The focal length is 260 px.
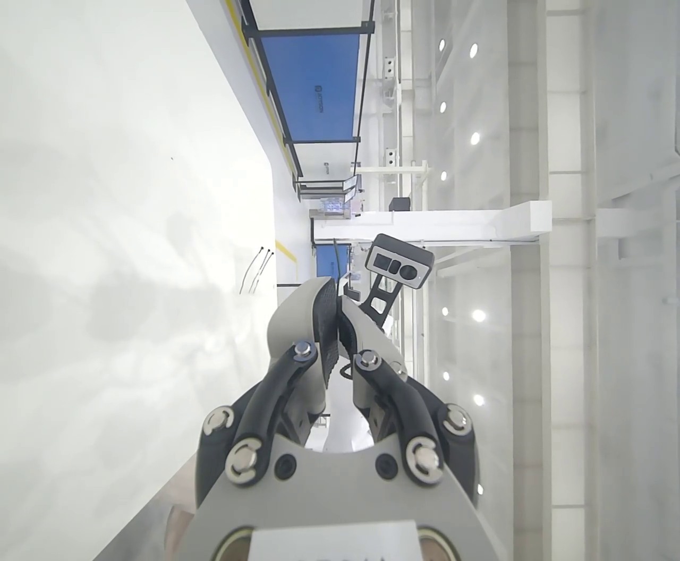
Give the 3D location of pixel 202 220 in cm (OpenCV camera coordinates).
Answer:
(-19.3, -11.0, 34.1)

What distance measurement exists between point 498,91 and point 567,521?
19.490 ft

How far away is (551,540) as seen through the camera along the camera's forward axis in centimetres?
266.9

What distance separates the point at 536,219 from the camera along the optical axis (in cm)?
321.4

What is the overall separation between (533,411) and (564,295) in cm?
173.3

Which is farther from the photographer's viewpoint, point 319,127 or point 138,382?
point 319,127

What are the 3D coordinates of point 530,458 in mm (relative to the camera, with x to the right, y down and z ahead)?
(2759, 2290, 3333)

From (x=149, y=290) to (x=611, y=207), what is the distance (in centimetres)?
457.5

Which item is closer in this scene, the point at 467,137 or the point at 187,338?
the point at 187,338

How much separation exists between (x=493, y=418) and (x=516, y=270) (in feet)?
8.083

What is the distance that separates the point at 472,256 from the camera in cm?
459.7

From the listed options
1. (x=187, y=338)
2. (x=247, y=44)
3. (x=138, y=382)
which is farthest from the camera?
(x=247, y=44)

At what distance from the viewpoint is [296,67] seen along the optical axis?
7.062 ft

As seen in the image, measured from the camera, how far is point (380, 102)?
196.81 inches

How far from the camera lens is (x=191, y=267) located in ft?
1.030

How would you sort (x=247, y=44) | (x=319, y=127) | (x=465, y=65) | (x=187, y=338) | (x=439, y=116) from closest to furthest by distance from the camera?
1. (x=187, y=338)
2. (x=247, y=44)
3. (x=319, y=127)
4. (x=465, y=65)
5. (x=439, y=116)

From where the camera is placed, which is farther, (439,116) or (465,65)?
(439,116)

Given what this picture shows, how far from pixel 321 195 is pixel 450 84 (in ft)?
12.108

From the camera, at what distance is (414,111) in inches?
205.20

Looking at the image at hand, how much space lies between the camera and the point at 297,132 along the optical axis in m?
2.859

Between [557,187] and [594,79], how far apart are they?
138.4cm

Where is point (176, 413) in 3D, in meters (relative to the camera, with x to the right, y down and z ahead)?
(-0.187, 0.135, 0.276)

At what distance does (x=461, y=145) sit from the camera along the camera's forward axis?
4.437 meters
